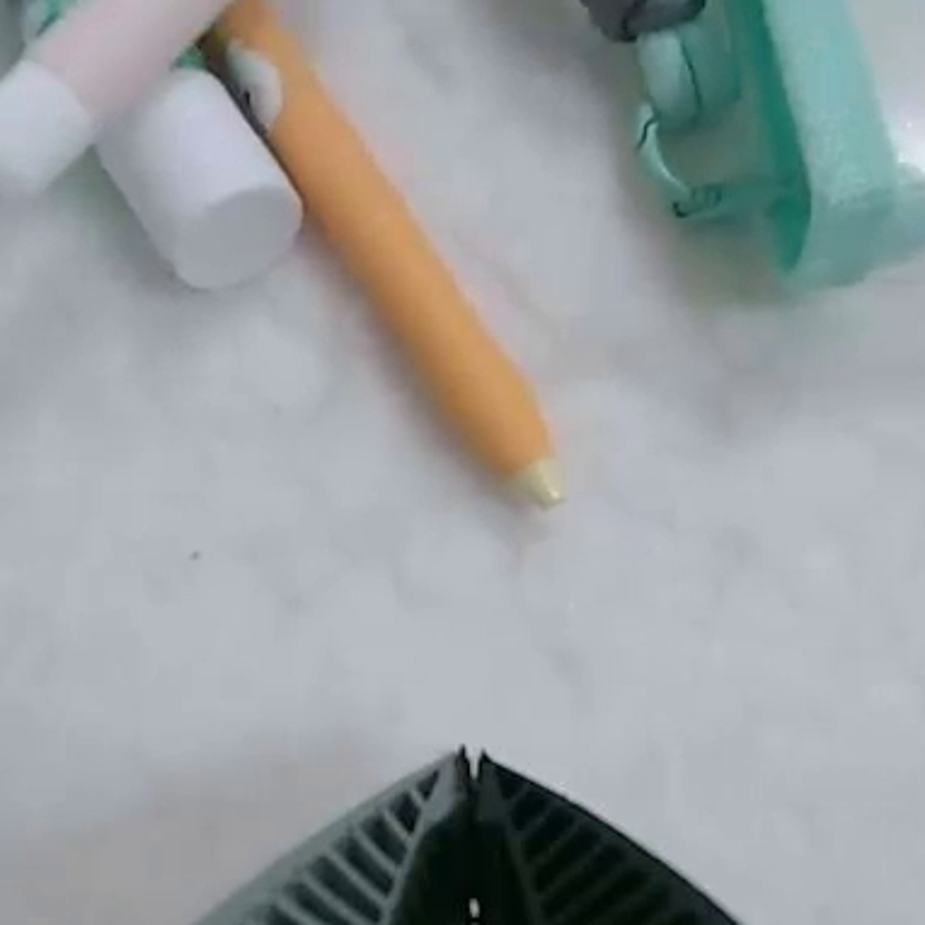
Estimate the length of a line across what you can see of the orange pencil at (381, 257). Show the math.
Physical size ≈ 1.2 cm
Endpoints: (351, 278), (422, 231)
Size in the image = sqrt((422 - 351)^2 + (278 - 231)^2) = 85 px
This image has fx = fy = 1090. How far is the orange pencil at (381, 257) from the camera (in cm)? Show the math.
Depth = focal length * physical size / size in the image = 1090 * 1.2 / 85 = 15.4 cm
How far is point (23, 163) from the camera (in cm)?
13.1
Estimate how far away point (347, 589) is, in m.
0.151
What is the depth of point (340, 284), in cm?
16.1
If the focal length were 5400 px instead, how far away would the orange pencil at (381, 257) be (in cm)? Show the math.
Depth = focal length * physical size / size in the image = 5400 * 1.2 / 85 = 76.2 cm
